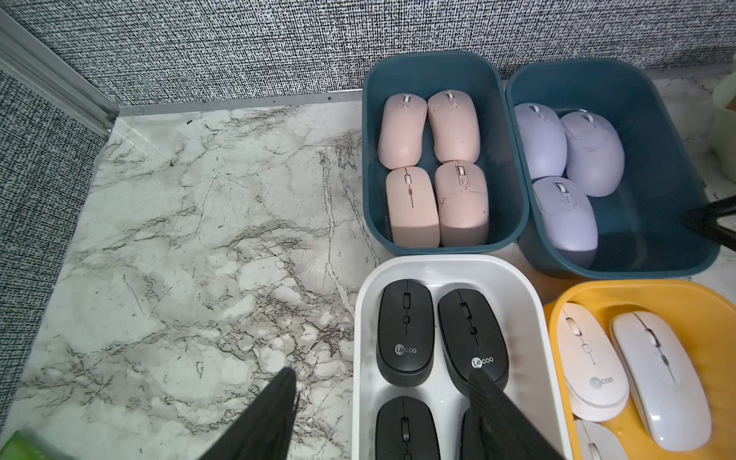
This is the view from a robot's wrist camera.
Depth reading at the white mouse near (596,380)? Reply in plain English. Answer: Depth: 222mm.
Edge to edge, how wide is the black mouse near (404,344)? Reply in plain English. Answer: 54mm or so.
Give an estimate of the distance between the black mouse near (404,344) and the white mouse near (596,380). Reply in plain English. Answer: 166mm
